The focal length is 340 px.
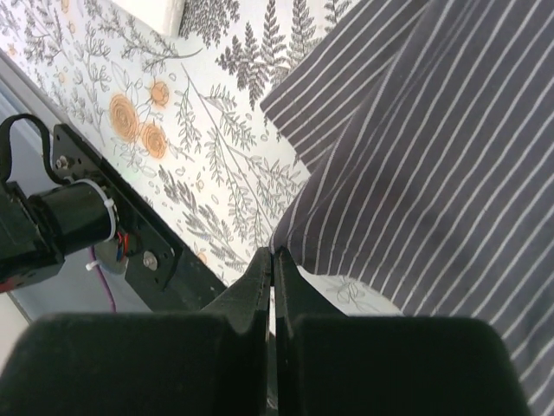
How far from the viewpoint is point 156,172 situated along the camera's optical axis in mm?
286

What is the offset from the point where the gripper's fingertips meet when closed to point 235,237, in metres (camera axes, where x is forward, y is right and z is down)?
(0.107, -0.030, 0.000)

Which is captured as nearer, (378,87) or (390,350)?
(390,350)

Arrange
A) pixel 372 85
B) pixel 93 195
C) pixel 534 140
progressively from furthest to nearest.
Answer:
pixel 93 195, pixel 372 85, pixel 534 140

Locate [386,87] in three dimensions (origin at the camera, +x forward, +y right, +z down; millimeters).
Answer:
(155, 50, -57)

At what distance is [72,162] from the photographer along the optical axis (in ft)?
1.157

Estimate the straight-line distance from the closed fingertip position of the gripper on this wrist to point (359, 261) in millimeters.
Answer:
70

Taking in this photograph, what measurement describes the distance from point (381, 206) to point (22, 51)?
397 millimetres

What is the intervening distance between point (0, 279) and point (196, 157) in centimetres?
16.4

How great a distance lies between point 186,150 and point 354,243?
14.3 centimetres

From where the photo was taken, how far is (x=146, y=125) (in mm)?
273

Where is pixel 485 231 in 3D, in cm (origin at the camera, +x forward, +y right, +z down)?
(15.7, 9.7, 0.9)

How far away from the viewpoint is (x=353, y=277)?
0.672 ft

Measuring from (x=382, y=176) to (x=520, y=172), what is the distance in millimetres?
59

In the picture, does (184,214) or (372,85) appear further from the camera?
(184,214)

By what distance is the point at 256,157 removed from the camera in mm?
220

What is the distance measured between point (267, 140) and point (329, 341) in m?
0.188

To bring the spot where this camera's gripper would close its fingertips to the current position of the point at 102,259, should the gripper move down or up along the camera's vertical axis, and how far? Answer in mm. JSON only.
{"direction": "down", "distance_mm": 37}

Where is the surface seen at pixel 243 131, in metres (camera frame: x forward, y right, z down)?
(0.219, -0.022, -0.052)

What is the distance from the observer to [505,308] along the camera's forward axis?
0.533ft

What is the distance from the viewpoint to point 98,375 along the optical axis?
31 mm

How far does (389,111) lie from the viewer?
16.0cm

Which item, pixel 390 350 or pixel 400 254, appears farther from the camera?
pixel 400 254

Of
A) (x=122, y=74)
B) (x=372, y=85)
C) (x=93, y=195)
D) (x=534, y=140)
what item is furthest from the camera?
(x=93, y=195)

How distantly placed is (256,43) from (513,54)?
0.126 metres

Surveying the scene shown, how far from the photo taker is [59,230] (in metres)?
0.285

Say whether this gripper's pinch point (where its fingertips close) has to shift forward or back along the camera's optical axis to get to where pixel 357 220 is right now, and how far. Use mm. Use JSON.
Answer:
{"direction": "forward", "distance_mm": 38}
